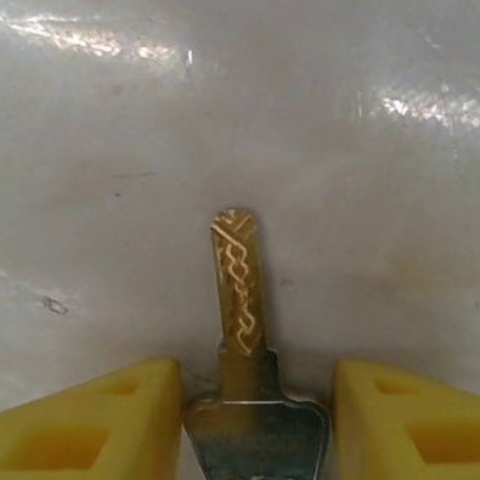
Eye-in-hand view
estimated depth of the key = 9.0cm
